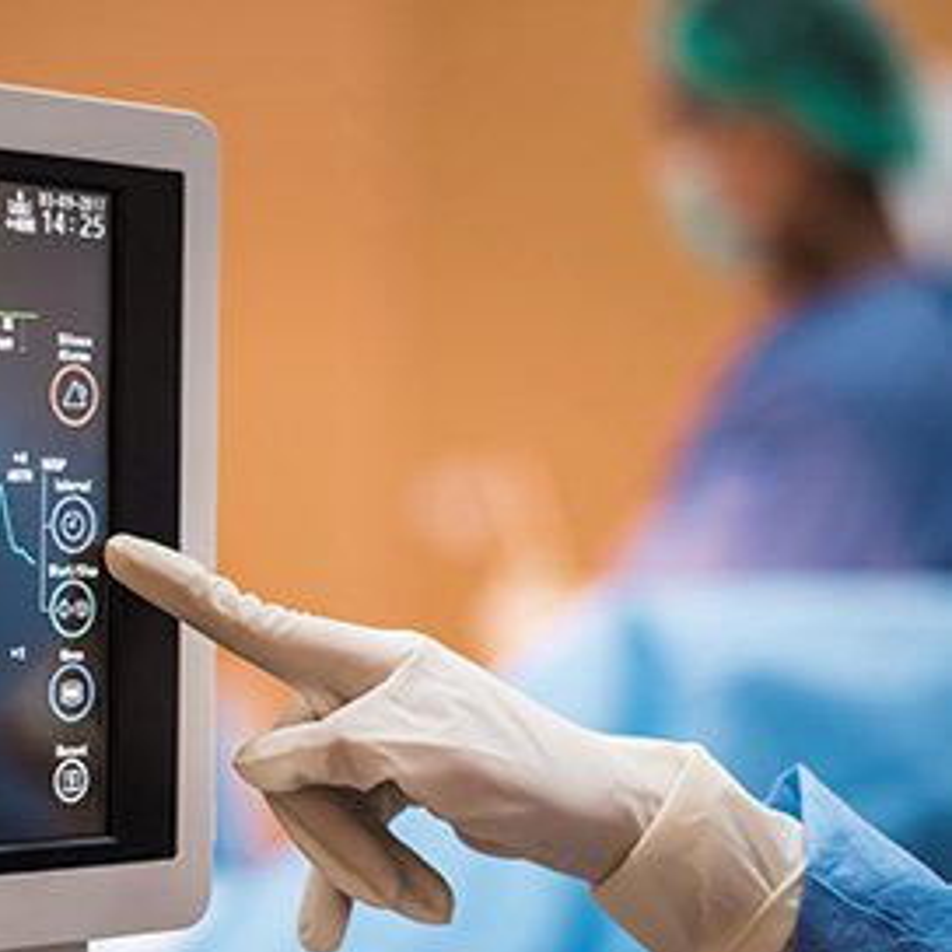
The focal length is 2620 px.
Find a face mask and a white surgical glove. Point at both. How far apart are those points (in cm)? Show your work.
Face mask: at (701, 211), depth ~ 228.0 cm
White surgical glove: at (491, 789), depth ~ 75.5 cm
Difference in the image plane ~ 53.8 cm
Depth difference = 228.0 - 75.5 = 152.5 cm
Total distance = sqrt(difference in the image plane**2 + depth difference**2) = sqrt(53.8**2 + 152.5**2) = 161.7 cm
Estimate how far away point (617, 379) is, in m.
2.54
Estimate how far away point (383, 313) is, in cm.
258.1
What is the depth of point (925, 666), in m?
1.05
